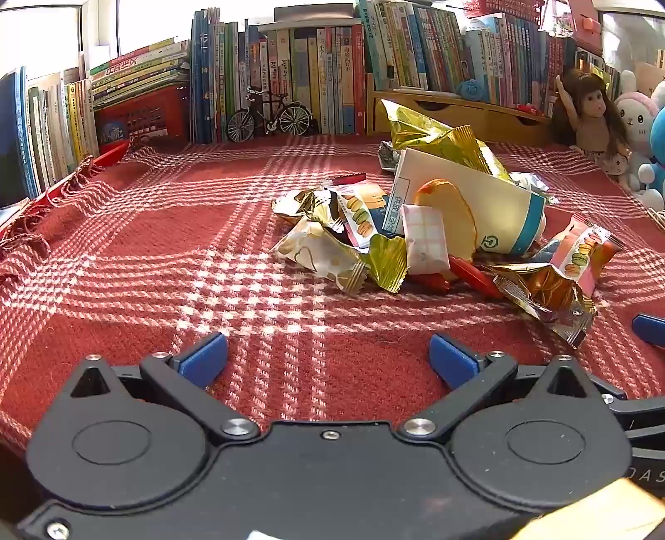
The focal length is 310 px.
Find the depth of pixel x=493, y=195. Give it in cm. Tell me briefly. The depth is 19.6 centimetres.
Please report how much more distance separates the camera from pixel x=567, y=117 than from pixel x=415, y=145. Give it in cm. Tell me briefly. My estimate is 24.3 centimetres.
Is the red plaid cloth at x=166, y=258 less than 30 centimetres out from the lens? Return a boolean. True
